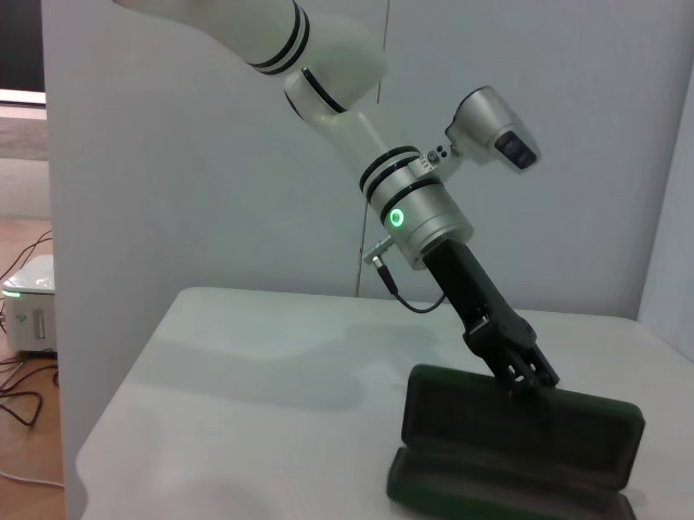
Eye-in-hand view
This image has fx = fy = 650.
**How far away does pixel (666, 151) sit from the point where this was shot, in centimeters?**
Roughly 81.4cm

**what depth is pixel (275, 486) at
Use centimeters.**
Roughly 46.9cm

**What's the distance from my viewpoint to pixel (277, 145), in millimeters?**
Roughly 799mm

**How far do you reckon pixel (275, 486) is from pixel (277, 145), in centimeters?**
Roughly 44.9cm

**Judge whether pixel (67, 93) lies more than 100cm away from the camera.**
Nope

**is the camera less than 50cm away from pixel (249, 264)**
Nope

